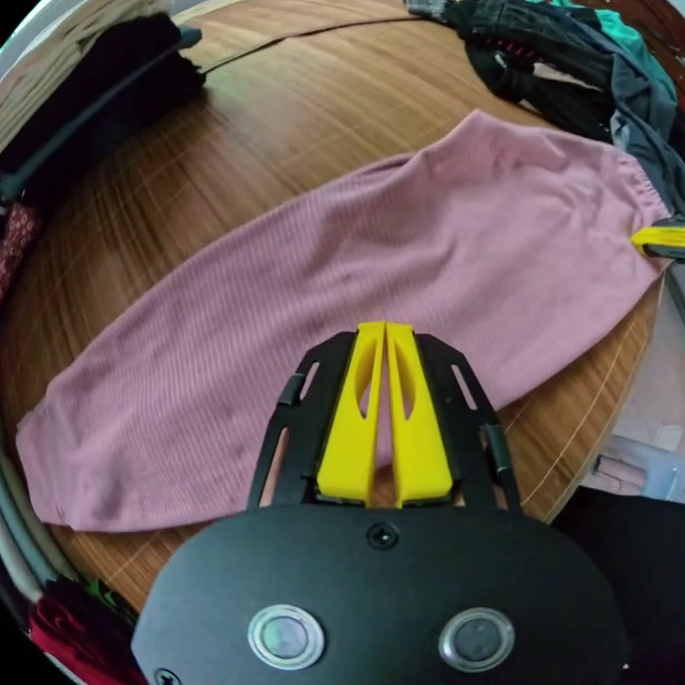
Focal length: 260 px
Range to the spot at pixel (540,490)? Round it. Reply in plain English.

The depth is 0.21 m.

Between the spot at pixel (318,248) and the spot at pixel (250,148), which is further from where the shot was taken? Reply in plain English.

The spot at pixel (250,148) lies farther out.

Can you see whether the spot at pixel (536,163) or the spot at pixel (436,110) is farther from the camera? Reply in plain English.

That would be the spot at pixel (436,110).

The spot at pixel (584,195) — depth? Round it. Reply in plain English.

0.25 m from the camera.

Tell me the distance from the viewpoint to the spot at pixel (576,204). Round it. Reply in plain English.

0.25 m from the camera.

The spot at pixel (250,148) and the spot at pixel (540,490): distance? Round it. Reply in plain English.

It's about 0.55 m.

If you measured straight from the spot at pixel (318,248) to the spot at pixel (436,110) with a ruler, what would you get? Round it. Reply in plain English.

I'd say 0.33 m.

